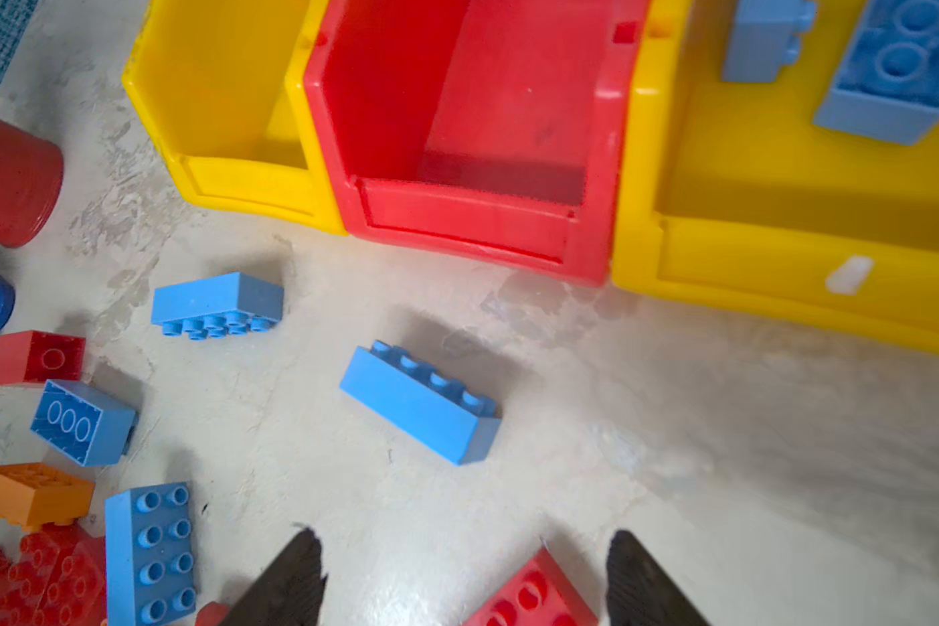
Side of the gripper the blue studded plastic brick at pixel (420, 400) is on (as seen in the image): left
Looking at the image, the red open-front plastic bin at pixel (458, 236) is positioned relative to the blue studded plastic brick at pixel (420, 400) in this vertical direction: up.
